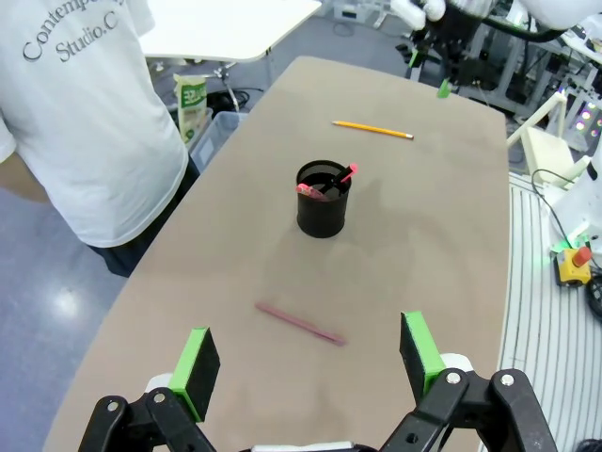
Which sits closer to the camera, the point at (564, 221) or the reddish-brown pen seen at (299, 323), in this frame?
the reddish-brown pen seen at (299, 323)
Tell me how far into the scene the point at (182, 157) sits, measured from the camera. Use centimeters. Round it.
77 cm
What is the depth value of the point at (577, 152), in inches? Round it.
81 in
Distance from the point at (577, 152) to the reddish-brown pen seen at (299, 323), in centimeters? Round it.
283 cm
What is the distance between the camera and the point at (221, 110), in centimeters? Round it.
209 cm
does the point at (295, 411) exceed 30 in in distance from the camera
nope
